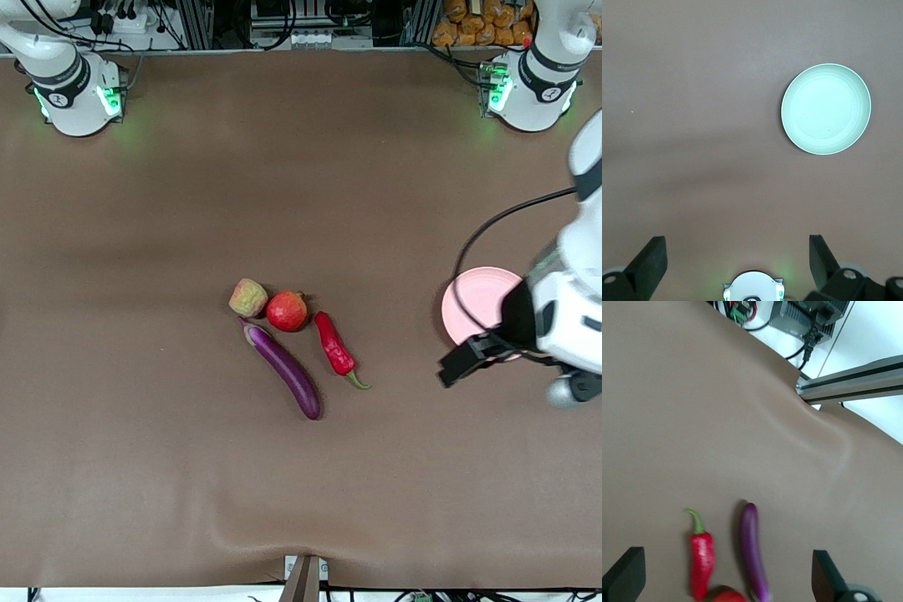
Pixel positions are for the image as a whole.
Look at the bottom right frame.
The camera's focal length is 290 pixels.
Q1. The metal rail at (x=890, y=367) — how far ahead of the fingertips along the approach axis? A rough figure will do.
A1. approx. 8 in

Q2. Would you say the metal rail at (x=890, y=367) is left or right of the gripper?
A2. right

